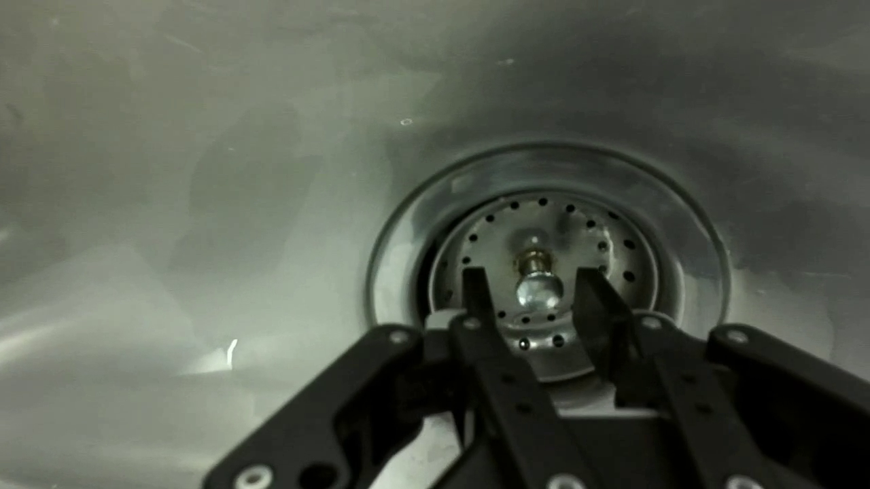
the shiny central knob depth (from camera) (inches): 6
estimated depth of the drain located at (535, 235) (inches): 6
